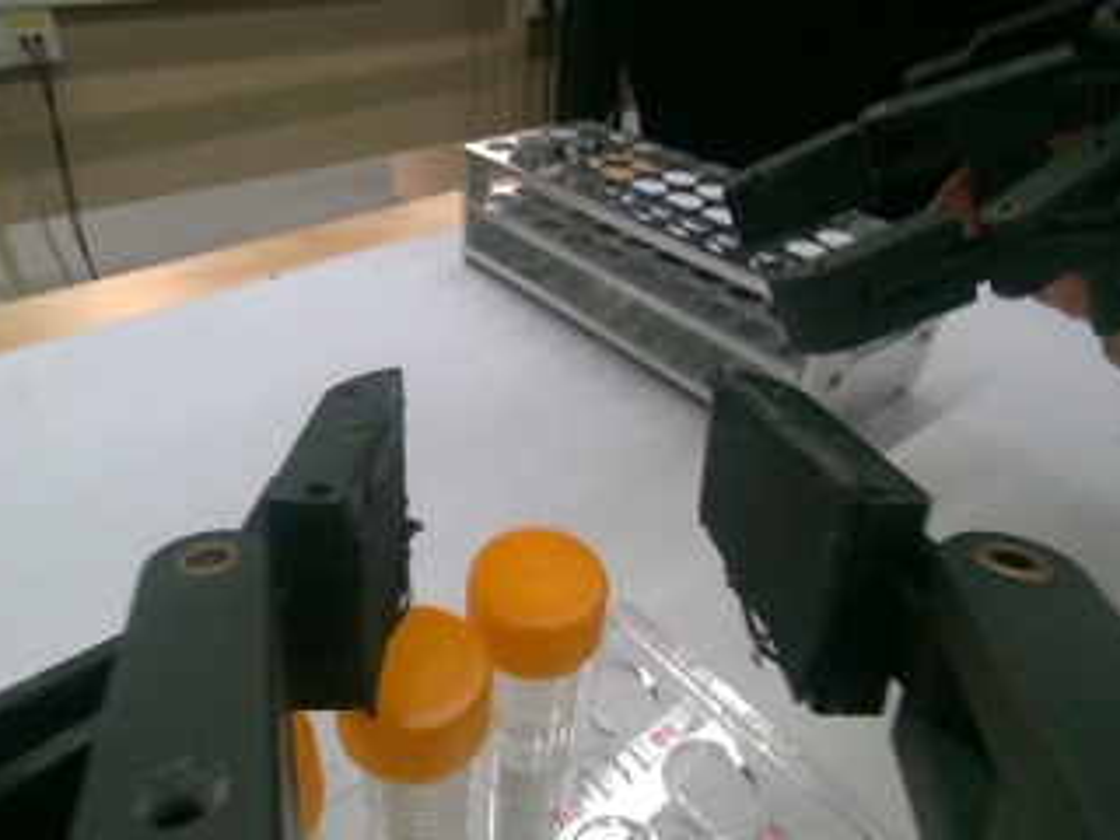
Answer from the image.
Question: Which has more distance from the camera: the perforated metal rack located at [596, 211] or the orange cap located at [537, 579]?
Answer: perforated metal rack

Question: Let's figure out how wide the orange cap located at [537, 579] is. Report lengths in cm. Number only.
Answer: 1.9

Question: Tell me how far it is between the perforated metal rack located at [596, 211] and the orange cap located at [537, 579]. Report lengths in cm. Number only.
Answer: 28.8

